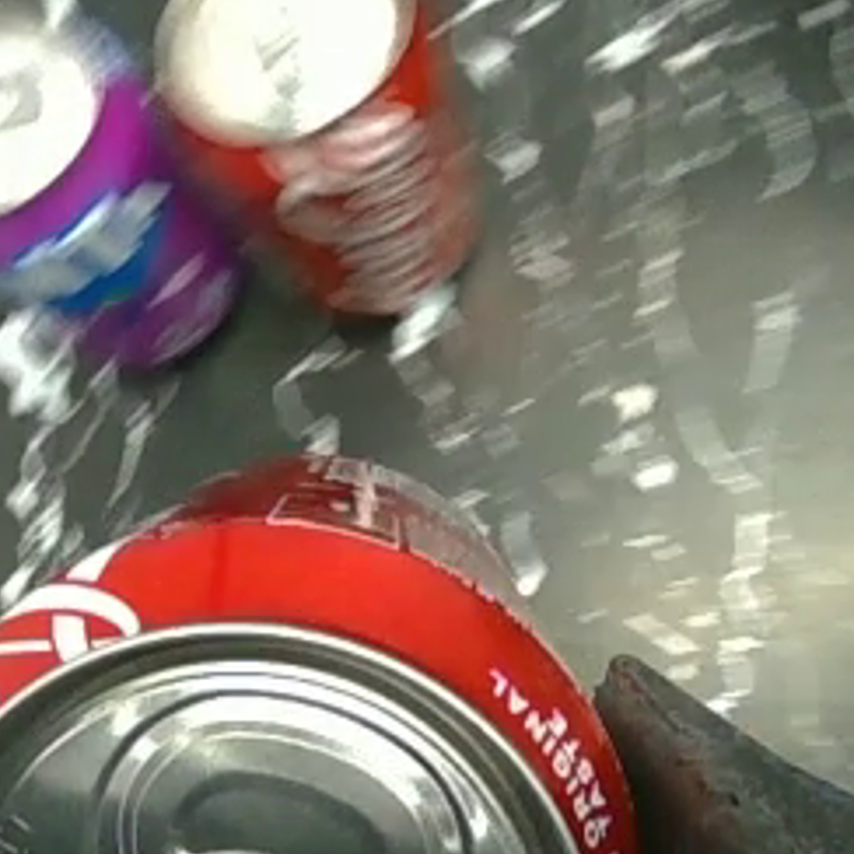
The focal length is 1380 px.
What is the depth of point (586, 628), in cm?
37.9
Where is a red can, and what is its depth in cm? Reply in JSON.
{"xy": [302, 85], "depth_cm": 30.3}
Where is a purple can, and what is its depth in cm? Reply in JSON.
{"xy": [22, 148], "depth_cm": 31.8}
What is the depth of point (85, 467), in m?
0.425
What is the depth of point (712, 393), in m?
0.383
